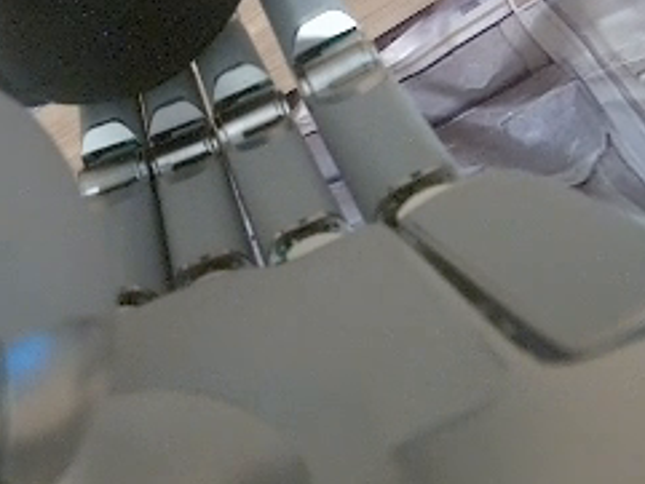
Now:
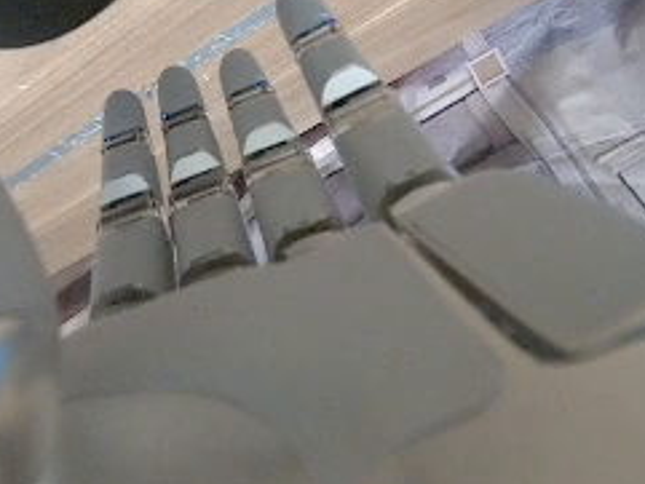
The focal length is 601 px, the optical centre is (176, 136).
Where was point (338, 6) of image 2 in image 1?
out of view
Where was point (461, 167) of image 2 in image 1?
[495, 92]
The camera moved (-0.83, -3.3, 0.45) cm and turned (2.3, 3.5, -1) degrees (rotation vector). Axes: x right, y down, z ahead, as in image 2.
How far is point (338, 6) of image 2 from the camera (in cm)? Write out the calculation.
Match in image 1: out of view, so can't triangulate
Depth by eye: about 33.7 cm
